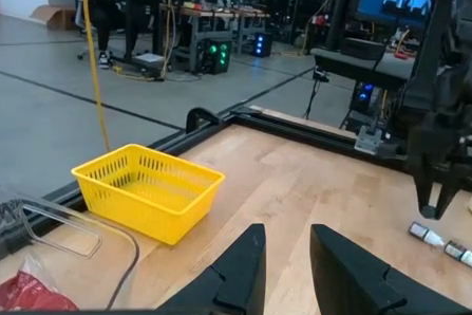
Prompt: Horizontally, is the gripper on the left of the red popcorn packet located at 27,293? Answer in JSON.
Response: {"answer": false}

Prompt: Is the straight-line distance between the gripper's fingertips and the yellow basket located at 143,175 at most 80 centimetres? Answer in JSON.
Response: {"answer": true}

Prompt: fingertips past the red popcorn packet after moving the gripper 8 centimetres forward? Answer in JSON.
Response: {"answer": false}

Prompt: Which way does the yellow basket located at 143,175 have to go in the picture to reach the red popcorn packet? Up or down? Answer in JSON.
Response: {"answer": "down"}

